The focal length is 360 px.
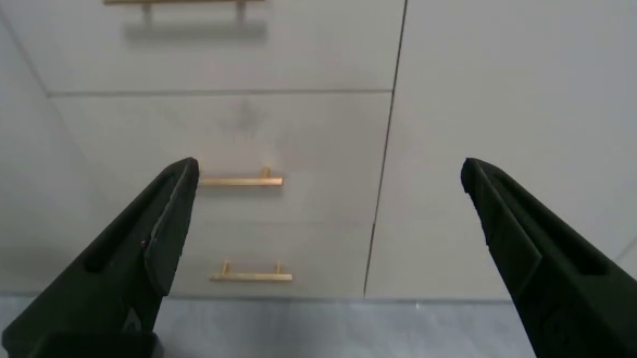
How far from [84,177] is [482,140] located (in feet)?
1.875

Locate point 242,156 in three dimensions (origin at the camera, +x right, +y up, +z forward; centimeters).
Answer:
(-10.6, 3.2, 49.7)

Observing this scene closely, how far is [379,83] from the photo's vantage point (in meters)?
0.429

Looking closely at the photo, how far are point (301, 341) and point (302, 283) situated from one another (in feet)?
0.403

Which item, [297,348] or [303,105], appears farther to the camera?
[297,348]

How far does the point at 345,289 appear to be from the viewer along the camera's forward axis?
744 millimetres

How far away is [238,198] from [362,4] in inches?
12.84

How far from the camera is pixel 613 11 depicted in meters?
0.383

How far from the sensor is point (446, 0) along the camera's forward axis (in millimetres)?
370

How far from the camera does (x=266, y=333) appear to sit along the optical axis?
29.42 inches

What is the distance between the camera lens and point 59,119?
44.6cm

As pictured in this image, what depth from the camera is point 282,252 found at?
650 millimetres

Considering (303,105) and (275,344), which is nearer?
(303,105)

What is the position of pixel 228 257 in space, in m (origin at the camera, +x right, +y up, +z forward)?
(-0.167, -0.145, 0.659)

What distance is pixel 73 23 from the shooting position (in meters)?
0.369

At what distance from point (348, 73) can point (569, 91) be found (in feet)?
0.893

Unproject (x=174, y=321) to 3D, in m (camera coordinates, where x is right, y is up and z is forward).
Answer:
(-0.315, -0.311, 0.769)

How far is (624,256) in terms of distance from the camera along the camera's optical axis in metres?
0.681

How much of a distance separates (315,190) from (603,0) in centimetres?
39.8

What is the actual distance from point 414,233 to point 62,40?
0.566 metres

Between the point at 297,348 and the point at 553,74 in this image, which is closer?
the point at 553,74
